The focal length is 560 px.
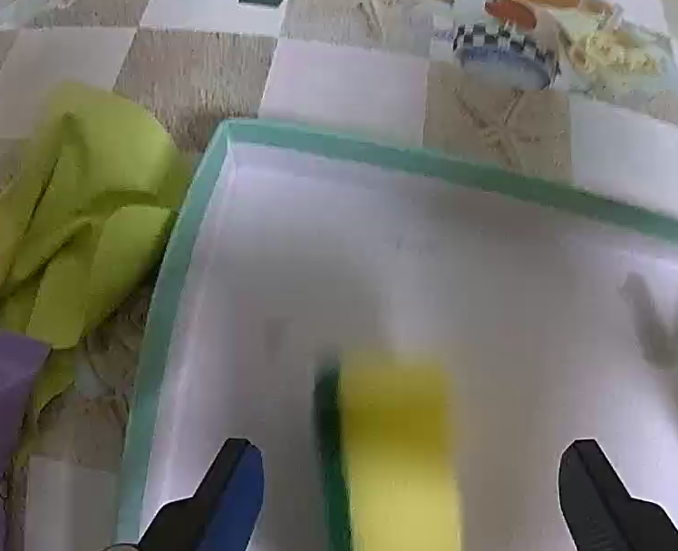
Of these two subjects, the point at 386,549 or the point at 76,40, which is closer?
the point at 386,549

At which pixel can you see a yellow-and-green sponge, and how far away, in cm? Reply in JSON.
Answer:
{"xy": [406, 546], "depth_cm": 13.4}

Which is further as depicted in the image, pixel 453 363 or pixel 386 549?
pixel 453 363

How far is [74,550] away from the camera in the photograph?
0.546ft

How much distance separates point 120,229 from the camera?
0.170 meters

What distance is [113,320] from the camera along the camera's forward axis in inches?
7.46

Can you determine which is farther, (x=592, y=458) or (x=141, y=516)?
(x=141, y=516)

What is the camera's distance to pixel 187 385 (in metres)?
0.183

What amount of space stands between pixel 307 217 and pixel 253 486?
0.114 m

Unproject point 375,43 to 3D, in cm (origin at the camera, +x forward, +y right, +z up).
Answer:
(22.9, 1.4, 10.2)

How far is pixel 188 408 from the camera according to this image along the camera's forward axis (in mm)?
180

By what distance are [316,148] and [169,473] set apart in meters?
0.121

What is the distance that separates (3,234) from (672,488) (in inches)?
10.95

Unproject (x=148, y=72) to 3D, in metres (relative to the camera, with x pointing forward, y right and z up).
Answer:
(0.218, -0.083, 0.087)

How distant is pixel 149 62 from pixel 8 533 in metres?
0.197

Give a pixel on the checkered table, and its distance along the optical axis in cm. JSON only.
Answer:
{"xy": [374, 47], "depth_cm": 22.8}

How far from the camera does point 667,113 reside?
0.766 feet

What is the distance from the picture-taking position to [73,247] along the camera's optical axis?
18.4 centimetres

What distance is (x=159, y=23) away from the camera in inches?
8.89
